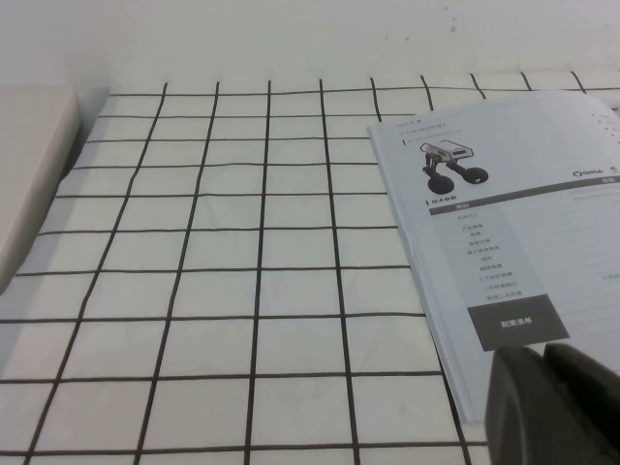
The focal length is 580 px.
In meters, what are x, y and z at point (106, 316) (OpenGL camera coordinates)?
(-0.118, -0.045, -0.348)

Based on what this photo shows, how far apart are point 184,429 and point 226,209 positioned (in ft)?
0.578

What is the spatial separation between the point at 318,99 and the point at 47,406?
357mm

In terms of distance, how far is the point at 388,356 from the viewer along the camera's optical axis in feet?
1.057

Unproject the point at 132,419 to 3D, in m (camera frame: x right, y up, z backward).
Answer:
(-0.087, -0.090, -0.296)

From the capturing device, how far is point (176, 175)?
1.501 ft

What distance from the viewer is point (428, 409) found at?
297mm

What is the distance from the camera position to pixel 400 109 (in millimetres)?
528

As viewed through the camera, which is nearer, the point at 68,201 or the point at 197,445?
the point at 197,445

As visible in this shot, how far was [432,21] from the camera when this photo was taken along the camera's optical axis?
54.1 centimetres

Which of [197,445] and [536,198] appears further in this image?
[536,198]

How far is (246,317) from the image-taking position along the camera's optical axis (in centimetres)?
34.5

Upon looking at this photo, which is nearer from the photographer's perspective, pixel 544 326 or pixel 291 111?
pixel 544 326

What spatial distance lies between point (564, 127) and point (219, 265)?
306mm

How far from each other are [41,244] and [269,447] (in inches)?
8.73

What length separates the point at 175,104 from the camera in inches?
21.43

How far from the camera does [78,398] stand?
0.306 m

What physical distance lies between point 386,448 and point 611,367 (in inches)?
5.03

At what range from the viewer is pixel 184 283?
0.368 meters

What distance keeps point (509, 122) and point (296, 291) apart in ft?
0.833

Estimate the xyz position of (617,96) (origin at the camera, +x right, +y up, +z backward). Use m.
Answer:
(0.284, 0.132, -0.539)
